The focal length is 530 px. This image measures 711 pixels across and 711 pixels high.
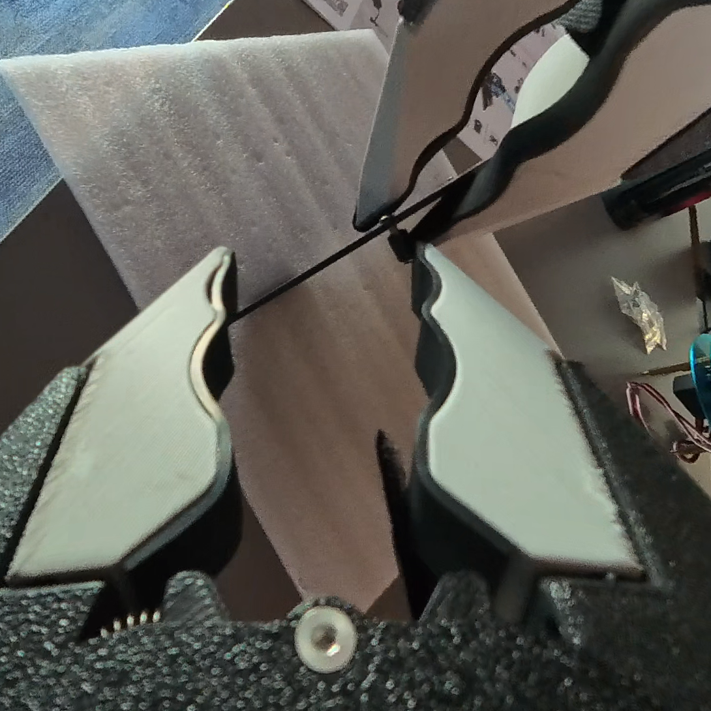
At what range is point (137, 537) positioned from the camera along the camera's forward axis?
0.066 m

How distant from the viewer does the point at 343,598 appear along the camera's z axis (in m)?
0.263

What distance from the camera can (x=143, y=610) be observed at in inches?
2.71

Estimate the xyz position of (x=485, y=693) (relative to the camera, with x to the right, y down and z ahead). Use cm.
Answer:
(1.2, 3.0, 5.2)

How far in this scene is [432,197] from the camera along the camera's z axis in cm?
14.7

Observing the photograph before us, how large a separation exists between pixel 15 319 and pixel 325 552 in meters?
0.173

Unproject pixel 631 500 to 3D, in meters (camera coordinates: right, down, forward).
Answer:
(0.036, 0.018, 0.073)

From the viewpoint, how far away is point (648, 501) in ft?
0.240

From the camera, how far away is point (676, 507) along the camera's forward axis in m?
0.073

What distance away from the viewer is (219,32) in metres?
0.309

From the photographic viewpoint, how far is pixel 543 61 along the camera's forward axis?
0.160 meters

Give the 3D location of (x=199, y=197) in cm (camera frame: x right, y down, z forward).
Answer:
(-8.3, -8.5, 26.7)

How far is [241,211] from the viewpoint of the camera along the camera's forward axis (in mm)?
280
